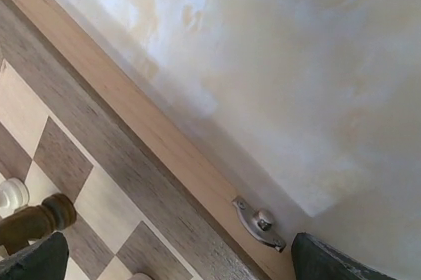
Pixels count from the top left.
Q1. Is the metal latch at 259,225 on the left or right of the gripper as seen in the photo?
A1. right

